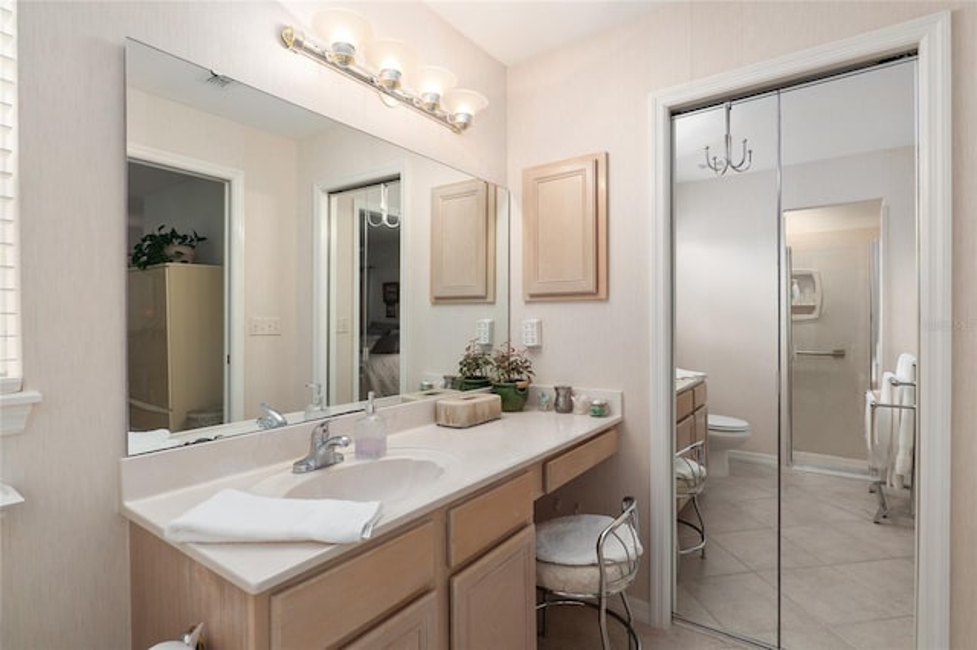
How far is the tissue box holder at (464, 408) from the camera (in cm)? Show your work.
Edges: (434, 414), (501, 406)
Real span: about 27.3 cm
Span in pixels = sqrt((501 - 434)^2 + (414 - 406)^2) = 67 px
Focal length: about 480 px
Depth = focal length * real span / span in pixels = 480 * 27.3 / 67 = 195.6 cm
